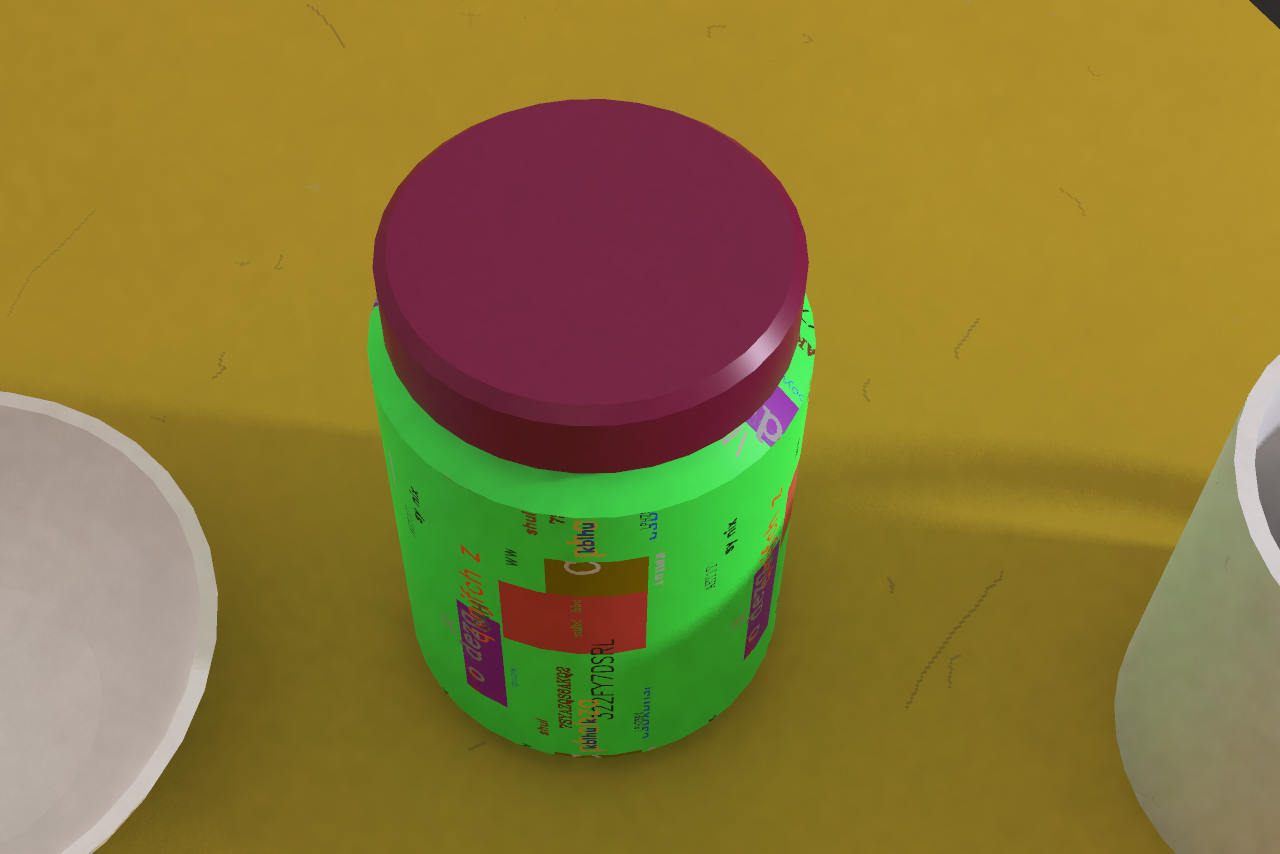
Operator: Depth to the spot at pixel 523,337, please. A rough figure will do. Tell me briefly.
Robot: Somewhere near 242 millimetres.
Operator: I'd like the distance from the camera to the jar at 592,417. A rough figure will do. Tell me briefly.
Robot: About 236 millimetres from the camera.
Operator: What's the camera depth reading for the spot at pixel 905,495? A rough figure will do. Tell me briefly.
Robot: I'd estimate 351 millimetres.
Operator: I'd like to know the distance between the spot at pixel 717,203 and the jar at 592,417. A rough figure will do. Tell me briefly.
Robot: About 42 millimetres.
